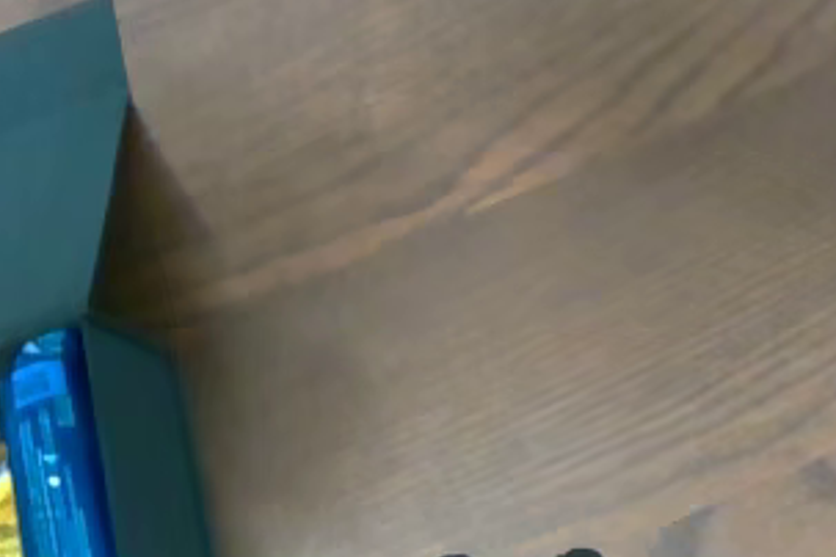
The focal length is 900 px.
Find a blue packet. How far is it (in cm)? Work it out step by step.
Pixel: (45, 395)
Endpoints: (25, 554), (112, 539)
Size in the image = √((112 - 25)² + (554 - 539)²) = 88 px
Physical size ≈ 3.4 cm
Depth = focal length × physical size / size in the image = 900 × 3.4 / 88 = 34.8 cm
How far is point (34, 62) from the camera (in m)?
0.536
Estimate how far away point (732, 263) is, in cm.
43.6
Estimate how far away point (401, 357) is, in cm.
44.5
